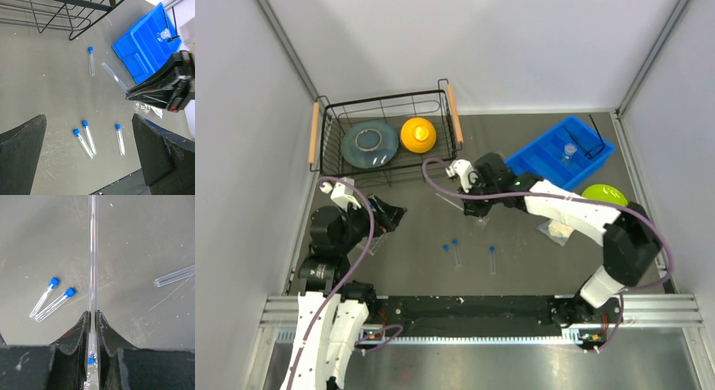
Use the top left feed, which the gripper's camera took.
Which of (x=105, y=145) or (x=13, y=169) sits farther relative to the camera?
(x=105, y=145)

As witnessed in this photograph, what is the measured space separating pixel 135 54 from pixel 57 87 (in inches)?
10.59

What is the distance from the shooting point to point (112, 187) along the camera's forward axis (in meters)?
0.408

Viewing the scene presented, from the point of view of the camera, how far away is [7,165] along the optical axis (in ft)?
0.255

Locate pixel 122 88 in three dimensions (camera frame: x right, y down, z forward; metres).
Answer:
(0.079, -0.028, 0.520)

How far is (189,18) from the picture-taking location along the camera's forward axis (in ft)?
2.713

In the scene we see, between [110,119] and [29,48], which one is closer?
[29,48]

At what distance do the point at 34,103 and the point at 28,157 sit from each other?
0.781ft

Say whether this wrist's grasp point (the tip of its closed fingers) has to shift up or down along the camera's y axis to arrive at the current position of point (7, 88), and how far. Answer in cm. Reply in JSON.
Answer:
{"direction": "up", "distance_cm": 3.6}

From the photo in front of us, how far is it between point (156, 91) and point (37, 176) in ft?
0.910

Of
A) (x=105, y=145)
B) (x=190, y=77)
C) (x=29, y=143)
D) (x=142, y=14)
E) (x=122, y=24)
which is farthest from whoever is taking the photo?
(x=142, y=14)

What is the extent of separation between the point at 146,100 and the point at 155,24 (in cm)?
47.0

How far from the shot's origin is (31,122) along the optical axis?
0.381 ft

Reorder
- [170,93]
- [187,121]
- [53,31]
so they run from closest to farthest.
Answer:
1. [170,93]
2. [53,31]
3. [187,121]

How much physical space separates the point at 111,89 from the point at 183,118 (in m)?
0.469

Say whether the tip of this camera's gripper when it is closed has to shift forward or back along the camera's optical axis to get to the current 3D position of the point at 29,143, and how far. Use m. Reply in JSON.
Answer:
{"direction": "back", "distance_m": 0.042}

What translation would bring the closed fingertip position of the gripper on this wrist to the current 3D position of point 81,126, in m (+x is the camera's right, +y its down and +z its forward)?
(-0.030, 0.053, 0.240)

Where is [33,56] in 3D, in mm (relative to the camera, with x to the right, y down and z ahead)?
(-143, -91, 345)

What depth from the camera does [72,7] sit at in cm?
45.5

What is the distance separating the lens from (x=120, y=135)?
469 mm

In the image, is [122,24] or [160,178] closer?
[160,178]

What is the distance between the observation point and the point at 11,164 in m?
0.082

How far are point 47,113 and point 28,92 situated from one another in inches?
2.32

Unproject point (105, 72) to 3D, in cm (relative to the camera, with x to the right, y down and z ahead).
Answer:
(2.2, -7.7, 48.4)

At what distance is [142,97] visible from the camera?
0.320 meters

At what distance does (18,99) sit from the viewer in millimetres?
305

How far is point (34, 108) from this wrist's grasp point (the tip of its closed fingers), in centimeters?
21.3
